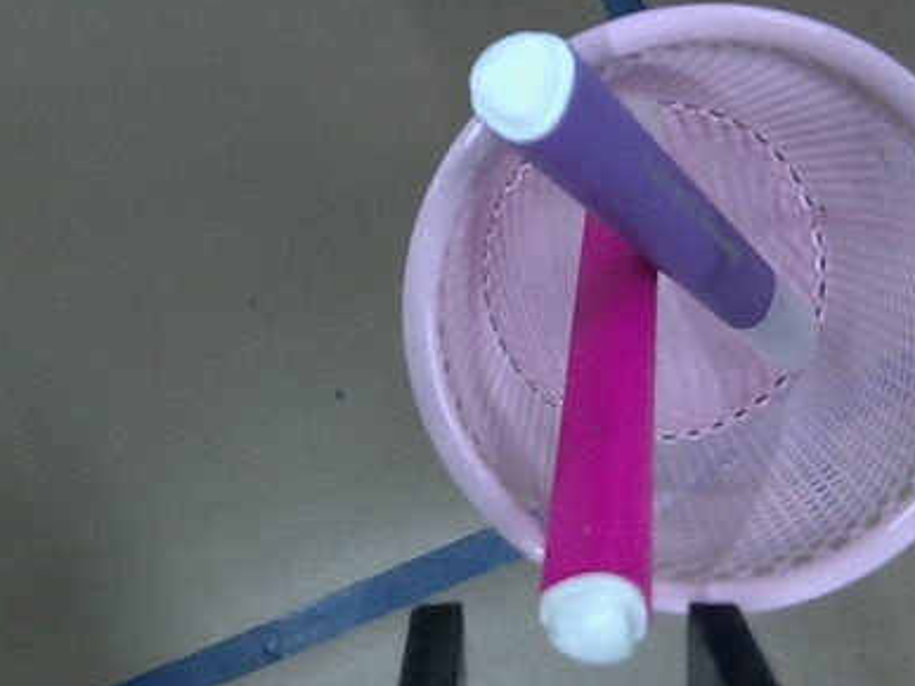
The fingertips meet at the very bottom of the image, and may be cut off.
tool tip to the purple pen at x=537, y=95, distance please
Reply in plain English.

It's 8.4 cm.

